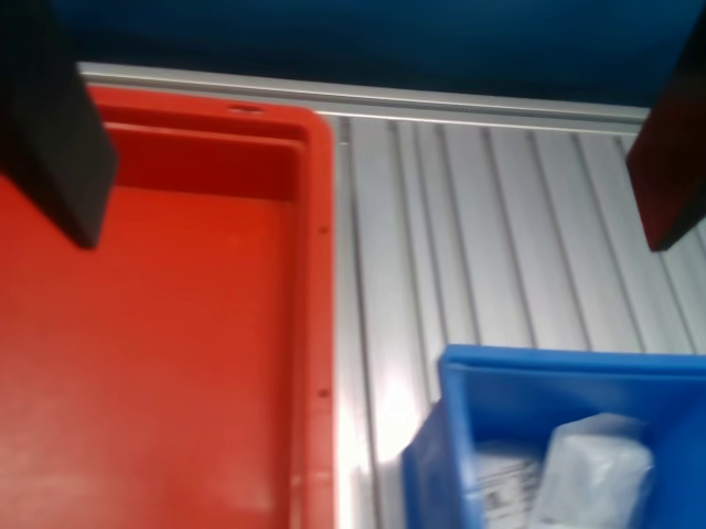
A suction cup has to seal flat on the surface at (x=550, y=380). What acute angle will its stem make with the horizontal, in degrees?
5
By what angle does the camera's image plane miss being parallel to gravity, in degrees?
57
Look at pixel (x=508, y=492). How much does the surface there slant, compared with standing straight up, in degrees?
83
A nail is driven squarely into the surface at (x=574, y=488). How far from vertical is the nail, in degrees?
48
